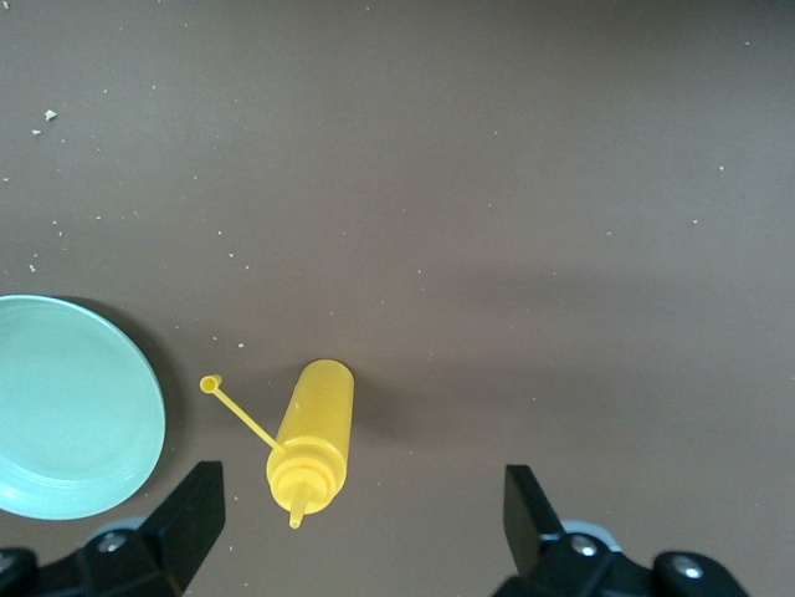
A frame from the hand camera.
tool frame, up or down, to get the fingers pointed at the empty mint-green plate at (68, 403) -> It's down in the gripper's frame.
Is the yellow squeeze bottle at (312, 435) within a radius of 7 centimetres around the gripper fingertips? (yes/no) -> No
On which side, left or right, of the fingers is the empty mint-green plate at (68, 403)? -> That's left.
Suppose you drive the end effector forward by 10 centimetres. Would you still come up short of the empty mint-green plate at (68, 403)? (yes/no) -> Yes
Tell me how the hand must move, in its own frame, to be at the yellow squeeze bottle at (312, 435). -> You'd move 4.2 centimetres to the left, 3.7 centimetres down and 12.4 centimetres forward.
